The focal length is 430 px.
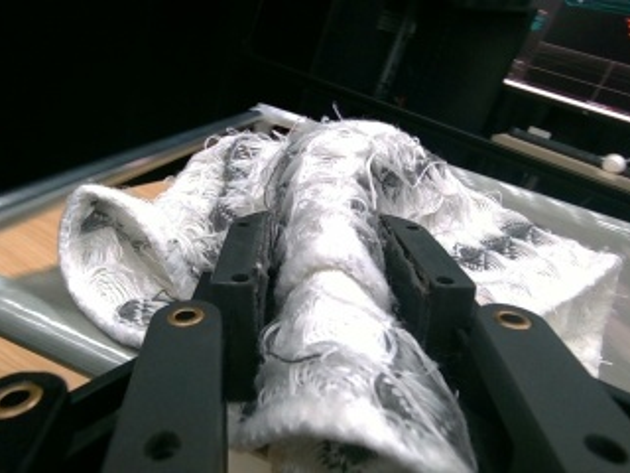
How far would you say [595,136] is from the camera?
1464 millimetres

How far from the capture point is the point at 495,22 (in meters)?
1.512

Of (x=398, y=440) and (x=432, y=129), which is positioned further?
(x=432, y=129)

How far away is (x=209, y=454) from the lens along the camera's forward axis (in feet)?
0.152

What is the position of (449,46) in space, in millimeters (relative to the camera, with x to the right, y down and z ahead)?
(531, -753, 1722)

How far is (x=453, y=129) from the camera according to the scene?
119.1cm

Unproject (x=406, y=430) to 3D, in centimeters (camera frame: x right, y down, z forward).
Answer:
(1.3, 2.8, 6.2)

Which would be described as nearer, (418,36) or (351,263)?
(351,263)

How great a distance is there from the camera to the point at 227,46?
140.1 cm

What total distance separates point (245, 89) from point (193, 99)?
8.01 inches

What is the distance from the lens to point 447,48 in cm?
173.9

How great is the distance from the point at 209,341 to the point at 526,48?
5.384 ft

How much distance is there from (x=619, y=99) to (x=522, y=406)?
1666mm

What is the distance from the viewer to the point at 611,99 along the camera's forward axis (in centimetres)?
138.2

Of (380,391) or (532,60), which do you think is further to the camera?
(532,60)

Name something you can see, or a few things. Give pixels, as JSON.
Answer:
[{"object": "towel", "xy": [345, 178]}]

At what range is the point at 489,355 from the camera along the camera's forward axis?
6.6 centimetres

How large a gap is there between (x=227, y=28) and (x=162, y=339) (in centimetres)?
151.0
